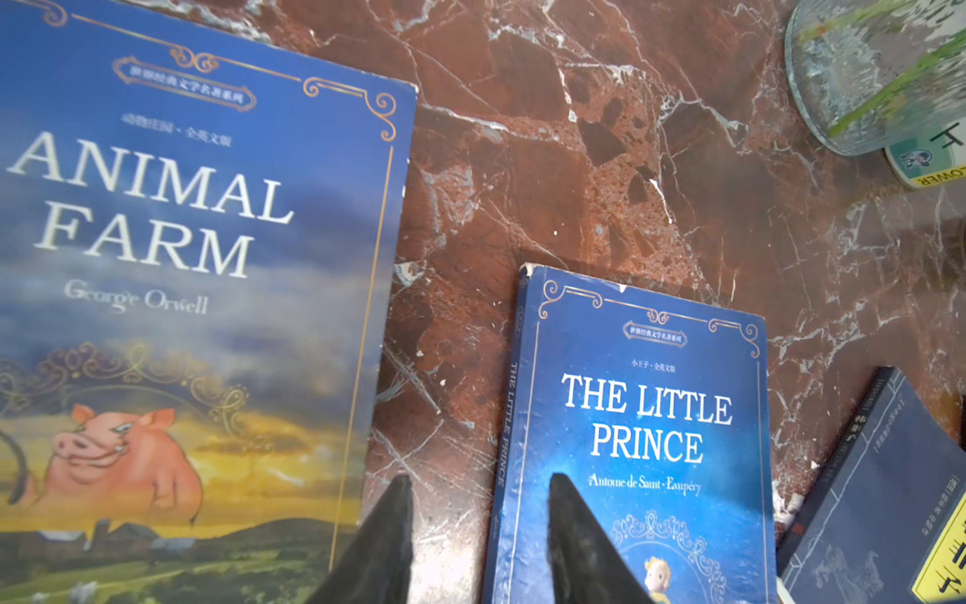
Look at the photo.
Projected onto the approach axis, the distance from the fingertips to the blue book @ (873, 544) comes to 69mm.
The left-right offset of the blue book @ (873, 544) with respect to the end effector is 262mm to the right.
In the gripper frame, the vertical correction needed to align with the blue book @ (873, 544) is 150mm down.
